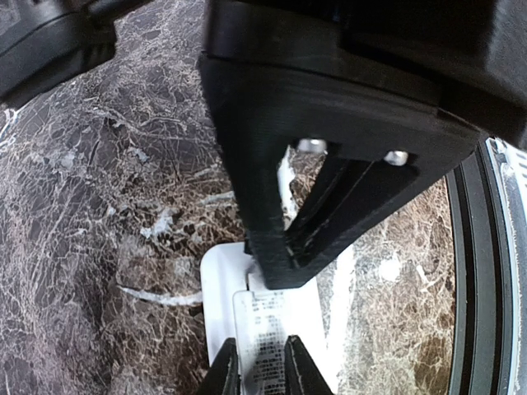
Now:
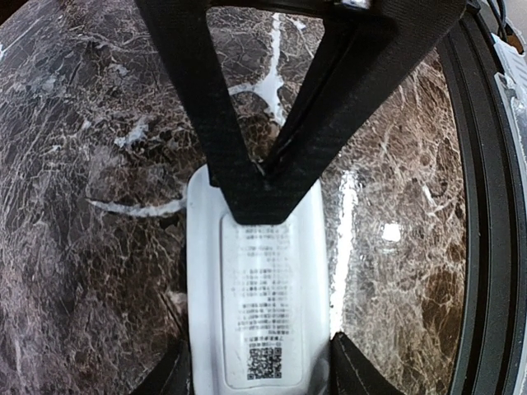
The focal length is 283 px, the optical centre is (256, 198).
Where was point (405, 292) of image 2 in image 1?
[400, 359]
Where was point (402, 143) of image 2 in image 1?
[399, 228]
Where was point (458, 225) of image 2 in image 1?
[447, 296]
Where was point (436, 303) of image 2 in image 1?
[426, 365]
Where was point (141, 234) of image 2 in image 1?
[172, 320]
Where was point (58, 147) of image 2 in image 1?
[84, 231]
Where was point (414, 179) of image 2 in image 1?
[409, 261]
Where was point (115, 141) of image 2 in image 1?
[141, 232]
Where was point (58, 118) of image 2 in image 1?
[82, 200]
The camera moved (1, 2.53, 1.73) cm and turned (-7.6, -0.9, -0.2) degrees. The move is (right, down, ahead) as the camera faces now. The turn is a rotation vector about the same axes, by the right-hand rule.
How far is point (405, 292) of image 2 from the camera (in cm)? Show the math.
Match in image 1: (400, 359)
Lens distortion: too large to triangulate
Estimated depth ≈ 10.6 cm
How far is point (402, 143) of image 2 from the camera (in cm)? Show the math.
Match in image 1: (399, 228)
Lens distortion: too large to triangulate
Estimated depth ≈ 12.7 cm
